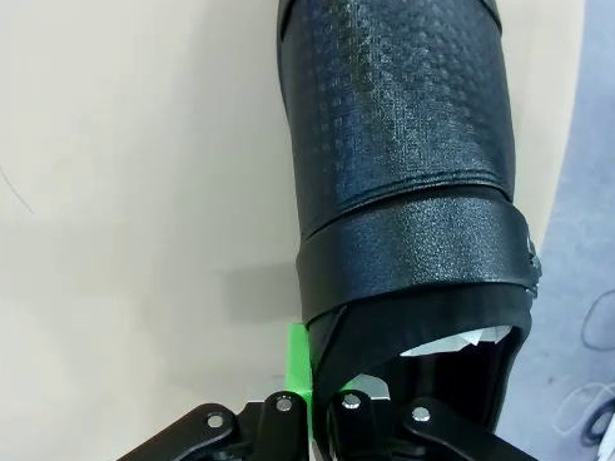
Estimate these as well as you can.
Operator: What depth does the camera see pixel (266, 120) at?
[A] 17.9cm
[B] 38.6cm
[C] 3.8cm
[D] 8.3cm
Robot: [A]
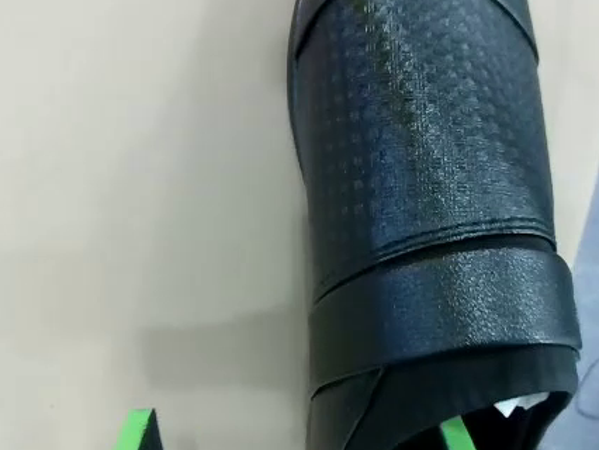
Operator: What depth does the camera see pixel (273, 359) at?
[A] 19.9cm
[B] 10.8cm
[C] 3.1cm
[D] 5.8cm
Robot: [A]
